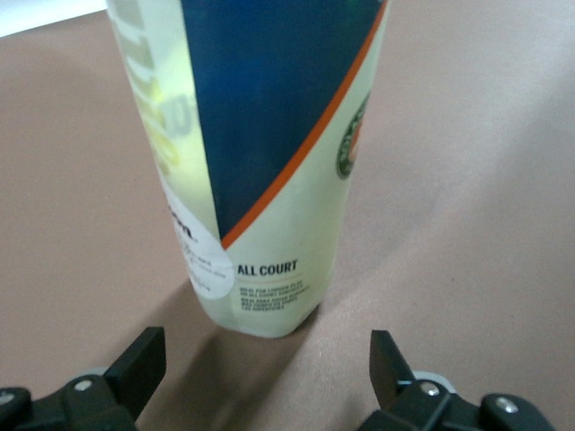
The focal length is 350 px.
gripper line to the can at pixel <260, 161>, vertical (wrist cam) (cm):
up 8.4
